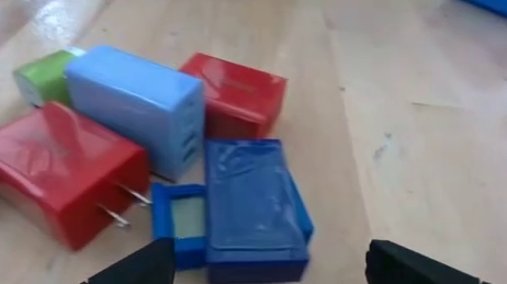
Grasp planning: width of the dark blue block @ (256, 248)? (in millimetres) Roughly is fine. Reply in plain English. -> Side to side, the width of the dark blue block @ (256, 248) is about 34 millimetres.
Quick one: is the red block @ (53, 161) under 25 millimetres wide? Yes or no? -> No.
